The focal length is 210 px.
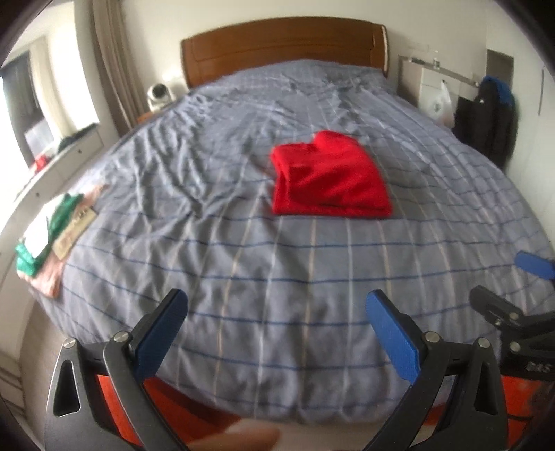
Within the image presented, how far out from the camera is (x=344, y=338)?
8.18 inches

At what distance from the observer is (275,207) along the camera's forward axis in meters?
0.330

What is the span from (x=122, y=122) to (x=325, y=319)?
2.535 metres

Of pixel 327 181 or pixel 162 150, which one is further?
pixel 162 150

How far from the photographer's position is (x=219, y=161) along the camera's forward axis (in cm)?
47.4

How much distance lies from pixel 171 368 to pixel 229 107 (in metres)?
1.004

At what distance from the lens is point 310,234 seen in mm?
300

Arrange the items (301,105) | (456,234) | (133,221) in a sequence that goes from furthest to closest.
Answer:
(301,105)
(133,221)
(456,234)

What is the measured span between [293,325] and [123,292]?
25.2 centimetres

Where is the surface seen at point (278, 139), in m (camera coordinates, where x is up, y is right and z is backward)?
(0.238, 0.008, -0.530)

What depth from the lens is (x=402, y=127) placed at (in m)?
0.579

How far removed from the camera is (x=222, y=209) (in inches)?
13.89

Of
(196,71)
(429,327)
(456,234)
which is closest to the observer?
(429,327)

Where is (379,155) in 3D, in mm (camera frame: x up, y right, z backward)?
(174, 242, -437)

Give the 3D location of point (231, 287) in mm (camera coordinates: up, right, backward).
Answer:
(-71, -55, -257)

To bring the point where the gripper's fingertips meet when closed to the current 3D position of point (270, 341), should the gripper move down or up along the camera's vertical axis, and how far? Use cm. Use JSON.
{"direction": "down", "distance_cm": 8.9}

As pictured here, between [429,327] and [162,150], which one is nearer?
[429,327]

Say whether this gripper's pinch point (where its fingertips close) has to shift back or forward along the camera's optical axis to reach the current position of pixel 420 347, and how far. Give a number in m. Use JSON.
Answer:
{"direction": "back", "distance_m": 0.074}

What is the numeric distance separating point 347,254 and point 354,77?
4.879ft

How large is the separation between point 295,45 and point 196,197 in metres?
1.695

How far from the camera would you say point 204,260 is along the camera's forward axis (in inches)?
11.28

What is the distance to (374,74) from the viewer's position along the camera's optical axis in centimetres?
116.2

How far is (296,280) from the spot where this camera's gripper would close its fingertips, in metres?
0.128

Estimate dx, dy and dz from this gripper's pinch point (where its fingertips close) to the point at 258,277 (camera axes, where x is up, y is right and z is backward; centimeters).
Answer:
(-2.4, -2.0, -13.0)

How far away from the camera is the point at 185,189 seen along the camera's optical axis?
416 mm

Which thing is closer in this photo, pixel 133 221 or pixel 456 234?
pixel 456 234

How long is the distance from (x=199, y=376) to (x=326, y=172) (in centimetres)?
33.5
